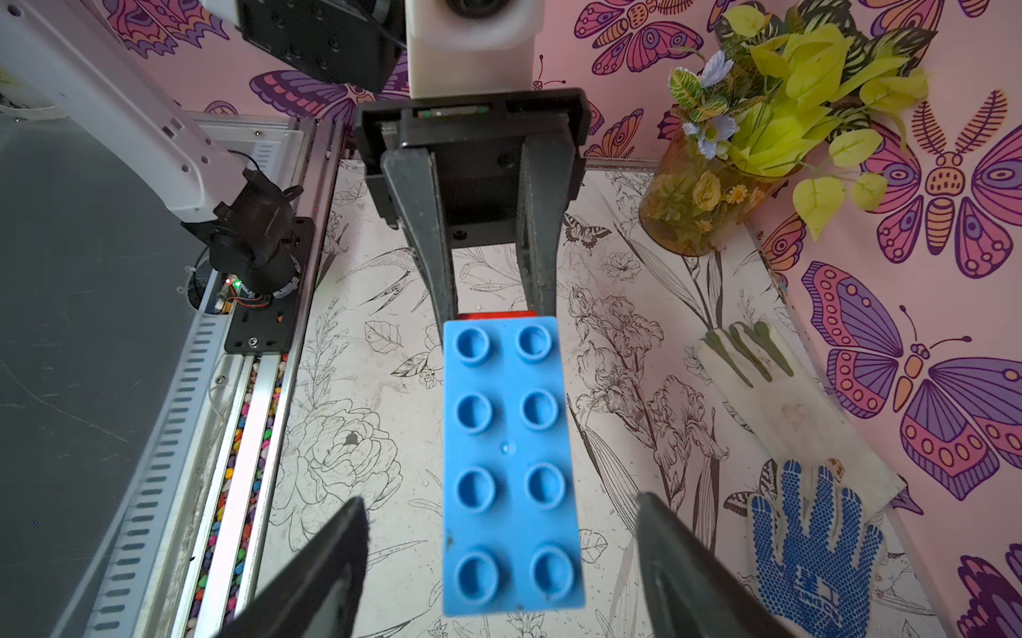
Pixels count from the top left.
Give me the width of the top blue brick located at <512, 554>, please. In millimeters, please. 29 mm
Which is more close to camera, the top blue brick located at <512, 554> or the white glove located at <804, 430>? The top blue brick sits closer.
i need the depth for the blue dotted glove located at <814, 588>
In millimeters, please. 386 mm or so.
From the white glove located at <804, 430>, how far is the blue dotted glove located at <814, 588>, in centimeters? My estimate is 16.2 cm.
